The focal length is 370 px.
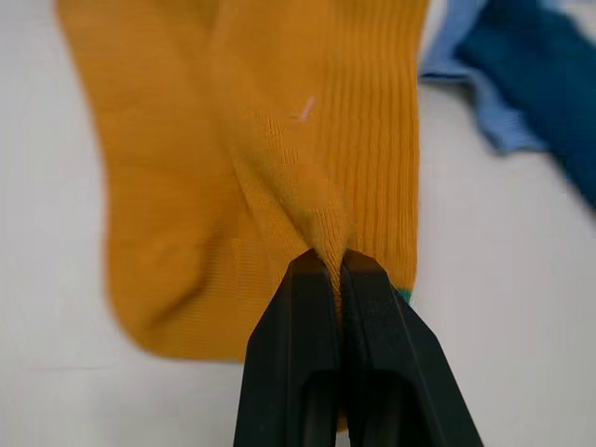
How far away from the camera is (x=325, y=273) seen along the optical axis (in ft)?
0.25

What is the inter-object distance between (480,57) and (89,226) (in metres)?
0.19

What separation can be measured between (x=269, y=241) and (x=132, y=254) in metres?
0.05

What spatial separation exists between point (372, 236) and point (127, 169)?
0.295 feet

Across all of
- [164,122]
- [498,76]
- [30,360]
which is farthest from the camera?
[498,76]

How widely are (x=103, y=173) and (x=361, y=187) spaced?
0.09 metres

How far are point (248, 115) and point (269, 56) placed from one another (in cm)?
3.7

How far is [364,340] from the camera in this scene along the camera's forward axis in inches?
2.41

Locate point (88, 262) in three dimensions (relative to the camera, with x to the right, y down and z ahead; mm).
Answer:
(-69, 12, 119)

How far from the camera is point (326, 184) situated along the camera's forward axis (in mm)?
108

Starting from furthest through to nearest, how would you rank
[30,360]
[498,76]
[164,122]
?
[498,76]
[164,122]
[30,360]

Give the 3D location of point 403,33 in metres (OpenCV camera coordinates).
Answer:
(0.047, -0.084, 0.156)

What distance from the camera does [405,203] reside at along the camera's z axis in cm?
12.8

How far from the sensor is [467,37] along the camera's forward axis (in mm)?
190

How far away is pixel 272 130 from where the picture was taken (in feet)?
0.39

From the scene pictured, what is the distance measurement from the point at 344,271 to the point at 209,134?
0.280 ft

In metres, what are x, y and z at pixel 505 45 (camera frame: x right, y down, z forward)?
(0.110, -0.095, 0.188)

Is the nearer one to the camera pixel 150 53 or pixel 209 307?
pixel 209 307

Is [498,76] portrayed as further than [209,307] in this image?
Yes

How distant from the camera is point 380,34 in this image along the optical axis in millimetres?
157

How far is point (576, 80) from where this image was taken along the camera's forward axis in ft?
0.62

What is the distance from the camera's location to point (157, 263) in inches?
4.64
